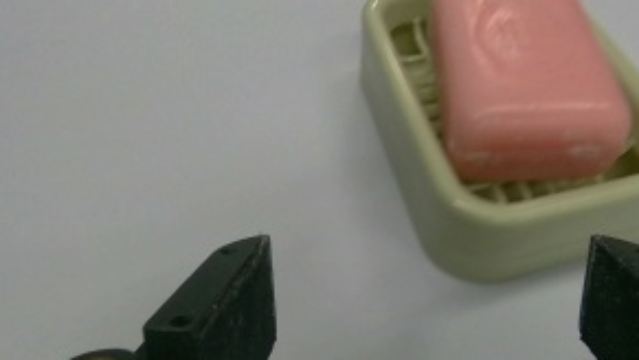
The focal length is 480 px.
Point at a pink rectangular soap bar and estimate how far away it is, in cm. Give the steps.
Location: (528, 80)
Endpoints: (439, 86), (614, 72)
Span in pixels = √((614 − 439)² + (86 − 72)²) = 176 px
Actual span ≈ 5.4 cm
Depth = focal length × actual span ÷ span in pixels = 480 × 5.4 ÷ 176 = 14.7 cm
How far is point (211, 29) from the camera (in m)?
0.231
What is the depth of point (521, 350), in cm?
14.4
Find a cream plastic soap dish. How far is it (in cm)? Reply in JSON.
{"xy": [506, 233], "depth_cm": 13.8}
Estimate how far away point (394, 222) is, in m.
0.170
